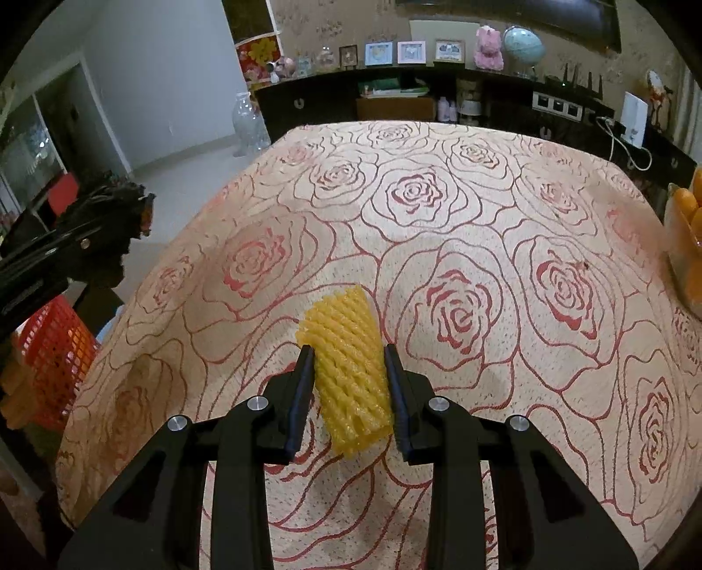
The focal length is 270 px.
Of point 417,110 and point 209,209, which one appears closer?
point 209,209

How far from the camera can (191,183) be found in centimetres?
149.9

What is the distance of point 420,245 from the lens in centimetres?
20.4

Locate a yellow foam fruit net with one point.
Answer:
(347,368)

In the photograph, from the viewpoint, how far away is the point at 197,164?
5.781ft

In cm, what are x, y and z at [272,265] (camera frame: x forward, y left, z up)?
(21.7, 6.3, 1.9)

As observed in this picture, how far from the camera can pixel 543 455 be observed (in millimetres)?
49

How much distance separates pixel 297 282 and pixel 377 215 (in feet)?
0.315

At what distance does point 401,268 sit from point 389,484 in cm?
14.2

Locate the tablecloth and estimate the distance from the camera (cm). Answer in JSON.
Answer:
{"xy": [439, 211], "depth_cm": 22.8}

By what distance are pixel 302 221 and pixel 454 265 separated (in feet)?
0.472

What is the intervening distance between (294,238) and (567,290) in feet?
0.757

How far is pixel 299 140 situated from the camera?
16.10 inches

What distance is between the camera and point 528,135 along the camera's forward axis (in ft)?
2.548

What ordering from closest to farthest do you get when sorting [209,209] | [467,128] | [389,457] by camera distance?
1. [389,457]
2. [209,209]
3. [467,128]

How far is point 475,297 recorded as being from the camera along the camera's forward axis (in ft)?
0.546

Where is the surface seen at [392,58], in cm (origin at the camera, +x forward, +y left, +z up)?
(83.1, -18.8, 98.6)

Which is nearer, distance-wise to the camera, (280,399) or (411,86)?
(280,399)

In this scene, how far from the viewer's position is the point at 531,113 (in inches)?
27.78
